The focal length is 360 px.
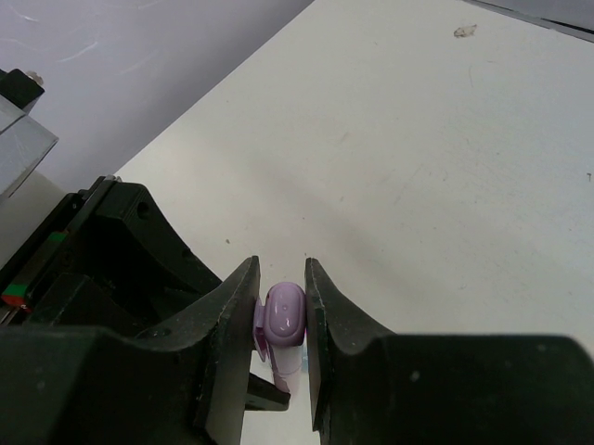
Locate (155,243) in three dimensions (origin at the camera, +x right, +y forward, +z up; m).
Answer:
(-0.061, 0.156, -0.007)

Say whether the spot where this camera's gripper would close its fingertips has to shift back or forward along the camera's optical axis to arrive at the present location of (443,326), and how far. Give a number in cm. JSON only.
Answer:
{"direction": "forward", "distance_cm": 19.5}

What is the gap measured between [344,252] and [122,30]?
447 millimetres

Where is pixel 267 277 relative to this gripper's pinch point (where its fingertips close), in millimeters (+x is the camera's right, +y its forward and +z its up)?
(-27, 267, -40)

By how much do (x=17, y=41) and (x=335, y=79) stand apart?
40.7 centimetres

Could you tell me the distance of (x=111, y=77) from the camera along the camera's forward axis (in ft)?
1.78

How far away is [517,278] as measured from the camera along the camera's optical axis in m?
0.34

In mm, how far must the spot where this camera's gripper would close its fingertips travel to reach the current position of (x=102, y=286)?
77

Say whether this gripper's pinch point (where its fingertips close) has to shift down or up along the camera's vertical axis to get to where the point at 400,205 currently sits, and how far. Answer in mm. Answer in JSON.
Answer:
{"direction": "up", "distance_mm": 42}

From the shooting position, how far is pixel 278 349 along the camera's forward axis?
121 millimetres

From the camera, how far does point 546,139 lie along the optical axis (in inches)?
15.39

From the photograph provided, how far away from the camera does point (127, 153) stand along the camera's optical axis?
62.8 centimetres

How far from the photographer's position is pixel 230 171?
19.57 inches

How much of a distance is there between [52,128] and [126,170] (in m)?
0.12

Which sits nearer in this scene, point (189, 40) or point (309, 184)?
point (309, 184)

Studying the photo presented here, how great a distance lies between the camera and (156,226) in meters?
0.16

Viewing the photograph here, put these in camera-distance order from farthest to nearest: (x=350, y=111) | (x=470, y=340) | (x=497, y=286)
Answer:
(x=350, y=111) > (x=497, y=286) > (x=470, y=340)

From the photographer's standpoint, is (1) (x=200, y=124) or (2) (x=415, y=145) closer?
(2) (x=415, y=145)

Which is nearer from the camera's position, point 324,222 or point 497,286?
point 497,286

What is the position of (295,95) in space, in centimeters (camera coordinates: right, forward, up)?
(-0.2, 52.2, 19.2)

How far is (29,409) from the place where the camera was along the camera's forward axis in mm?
30

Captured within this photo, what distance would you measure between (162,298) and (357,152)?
0.34 m

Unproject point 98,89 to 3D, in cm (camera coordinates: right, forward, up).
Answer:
(-29.7, 53.9, 20.8)

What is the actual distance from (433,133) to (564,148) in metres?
0.13

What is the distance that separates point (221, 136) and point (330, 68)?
0.19 m

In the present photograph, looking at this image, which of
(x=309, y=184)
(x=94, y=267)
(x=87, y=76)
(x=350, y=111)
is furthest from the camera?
(x=87, y=76)

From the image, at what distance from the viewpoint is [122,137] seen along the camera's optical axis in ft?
1.99
